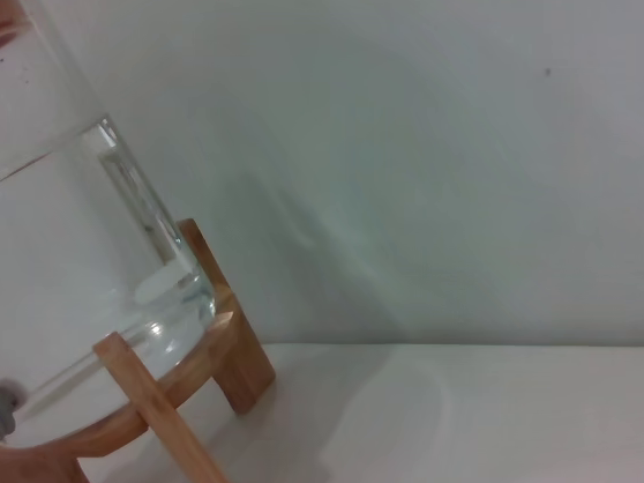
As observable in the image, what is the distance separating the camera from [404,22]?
371 mm

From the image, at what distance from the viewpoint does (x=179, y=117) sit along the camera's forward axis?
510 mm

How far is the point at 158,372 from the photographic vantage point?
14.47 inches

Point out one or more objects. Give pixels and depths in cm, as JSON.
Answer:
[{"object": "stand", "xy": [174, 428], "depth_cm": 34.7}, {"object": "jar", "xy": [54, 260], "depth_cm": 35.1}]

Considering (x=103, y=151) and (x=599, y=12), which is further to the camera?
(x=103, y=151)

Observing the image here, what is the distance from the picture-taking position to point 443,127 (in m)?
0.394

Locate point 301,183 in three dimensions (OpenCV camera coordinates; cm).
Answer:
(-1.4, -4.0, 47.9)

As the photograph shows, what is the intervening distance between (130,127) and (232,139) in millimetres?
103

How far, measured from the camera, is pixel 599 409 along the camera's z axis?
36.9 centimetres

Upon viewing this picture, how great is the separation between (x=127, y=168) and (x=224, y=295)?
3.98 inches

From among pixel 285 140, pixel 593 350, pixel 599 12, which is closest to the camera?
pixel 599 12

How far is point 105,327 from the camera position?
36.4 centimetres

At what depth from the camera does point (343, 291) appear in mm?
520

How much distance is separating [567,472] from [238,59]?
306 mm

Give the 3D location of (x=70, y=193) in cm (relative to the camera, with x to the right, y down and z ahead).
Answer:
(-12.4, -2.4, 35.2)

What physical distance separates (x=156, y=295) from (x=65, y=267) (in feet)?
0.160

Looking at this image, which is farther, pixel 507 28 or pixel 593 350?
pixel 593 350

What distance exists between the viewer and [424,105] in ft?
1.289
